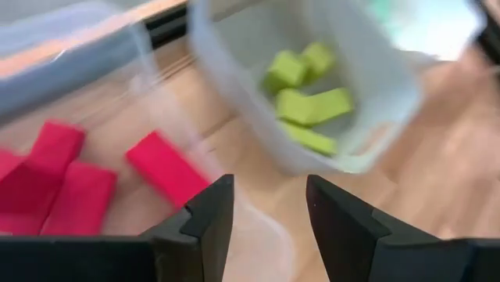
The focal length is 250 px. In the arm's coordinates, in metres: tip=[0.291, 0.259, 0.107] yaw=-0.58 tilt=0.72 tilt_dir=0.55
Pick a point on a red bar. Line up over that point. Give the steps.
Red bar: pixel (163, 166)
Going straight down, the gripper lands at: (214, 204)
Error right in the picture ≈ -0.046 m
Error up in the picture ≈ 0.024 m
Picture right, in the arm's axes = (cos(yaw), sin(yaw)) = (cos(-0.58), sin(-0.58)) = (0.836, -0.548)
Picture up, in the arm's axes = (-sin(yaw), cos(yaw)) = (0.548, 0.836)
Move = error right × picture right + error up × picture up = -0.046 × (0.836, -0.548) + 0.024 × (0.548, 0.836) = (-0.025, 0.045) m
New position = tip + move = (0.291, 0.259) + (-0.025, 0.045) = (0.266, 0.304) m
Distance to move = √((-0.025)² + 0.045²) = 0.051 m
Lined up already (within 0.02 m)? 0.051 ≥ 0.02, so no
